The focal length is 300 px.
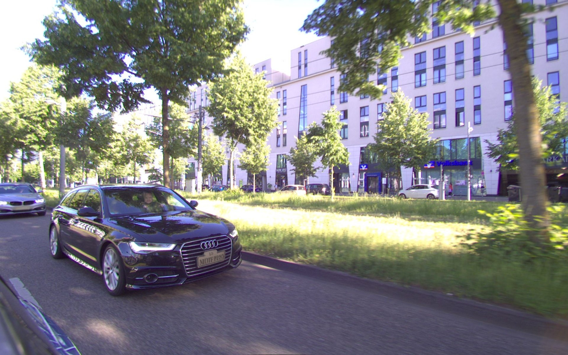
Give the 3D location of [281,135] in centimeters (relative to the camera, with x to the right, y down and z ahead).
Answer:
(31, -745, 5504)

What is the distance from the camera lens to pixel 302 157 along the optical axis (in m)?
33.2

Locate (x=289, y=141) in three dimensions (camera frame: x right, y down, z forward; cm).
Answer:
(186, -616, 5362)

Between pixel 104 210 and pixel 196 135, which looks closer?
pixel 104 210

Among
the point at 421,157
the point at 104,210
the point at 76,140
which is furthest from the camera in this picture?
the point at 421,157

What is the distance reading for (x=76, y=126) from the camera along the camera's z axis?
16.8 m

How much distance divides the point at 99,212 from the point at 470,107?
40303 mm

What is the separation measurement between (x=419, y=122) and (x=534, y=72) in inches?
982

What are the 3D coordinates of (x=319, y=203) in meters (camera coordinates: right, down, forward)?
(2.36, 1.56, 17.59)

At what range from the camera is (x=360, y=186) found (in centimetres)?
4465

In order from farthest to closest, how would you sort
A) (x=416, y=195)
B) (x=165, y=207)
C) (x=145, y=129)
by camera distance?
(x=145, y=129), (x=416, y=195), (x=165, y=207)

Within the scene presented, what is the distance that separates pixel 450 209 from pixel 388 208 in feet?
8.58

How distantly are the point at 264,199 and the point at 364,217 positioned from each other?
9.27 m

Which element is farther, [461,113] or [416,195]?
[461,113]

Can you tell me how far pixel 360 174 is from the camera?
44744mm

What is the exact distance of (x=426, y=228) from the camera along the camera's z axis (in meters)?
8.73

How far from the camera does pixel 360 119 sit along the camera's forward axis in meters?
44.9

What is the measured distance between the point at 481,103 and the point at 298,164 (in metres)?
22.5

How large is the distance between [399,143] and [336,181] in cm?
2391

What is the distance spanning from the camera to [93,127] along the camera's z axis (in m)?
17.1

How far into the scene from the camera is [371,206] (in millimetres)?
14880

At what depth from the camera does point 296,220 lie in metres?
11.1

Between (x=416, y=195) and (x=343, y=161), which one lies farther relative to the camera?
(x=416, y=195)
